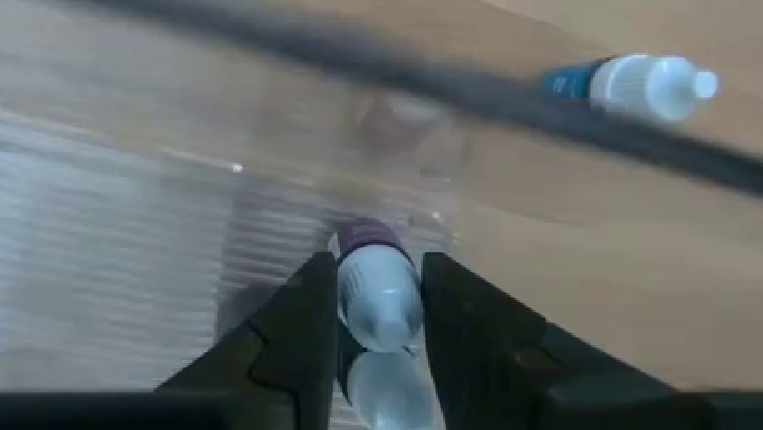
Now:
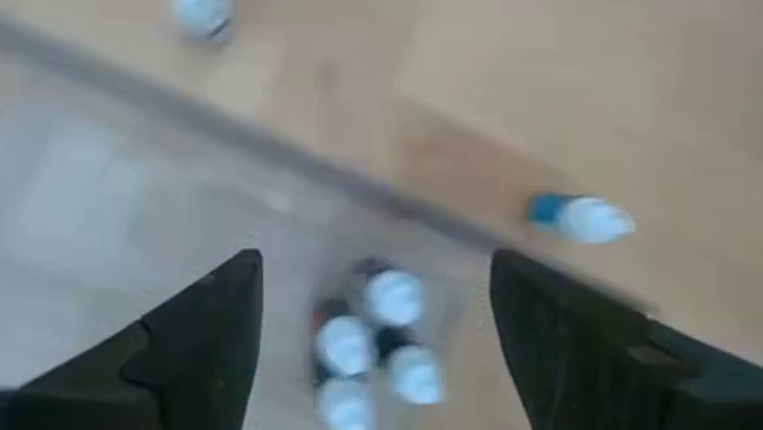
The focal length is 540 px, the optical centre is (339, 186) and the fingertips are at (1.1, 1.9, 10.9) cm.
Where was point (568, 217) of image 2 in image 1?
[612, 94]
